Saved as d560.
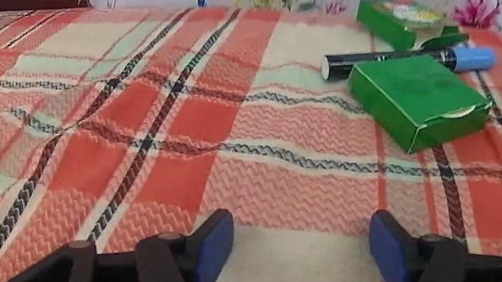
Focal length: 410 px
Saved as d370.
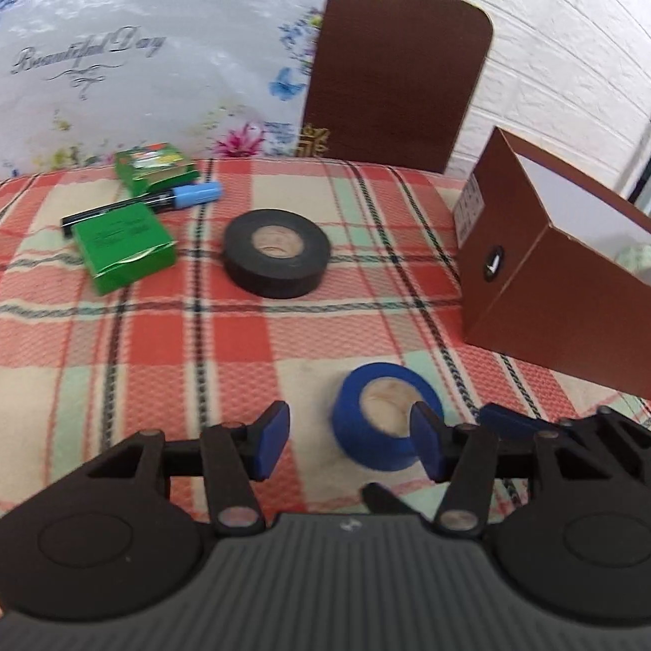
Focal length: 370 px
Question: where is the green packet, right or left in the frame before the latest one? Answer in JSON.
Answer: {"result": "right"}

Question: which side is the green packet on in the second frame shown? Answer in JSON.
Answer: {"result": "left"}

